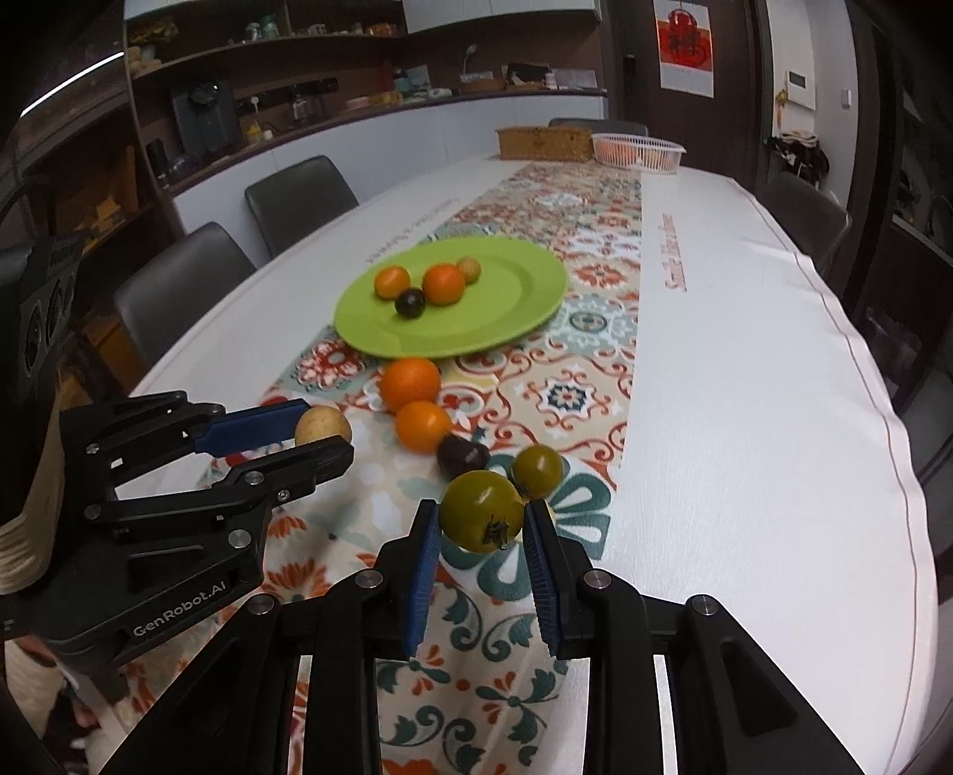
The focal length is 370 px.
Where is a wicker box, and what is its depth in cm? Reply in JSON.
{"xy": [541, 143], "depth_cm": 79.7}
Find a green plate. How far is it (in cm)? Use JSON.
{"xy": [521, 286], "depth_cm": 32.9}
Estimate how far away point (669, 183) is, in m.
0.64
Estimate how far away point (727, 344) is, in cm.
25.9
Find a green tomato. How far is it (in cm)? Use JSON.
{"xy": [481, 510], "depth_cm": 10.9}
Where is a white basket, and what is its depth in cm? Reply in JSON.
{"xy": [626, 152], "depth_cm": 69.2}
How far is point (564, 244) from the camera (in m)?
0.41
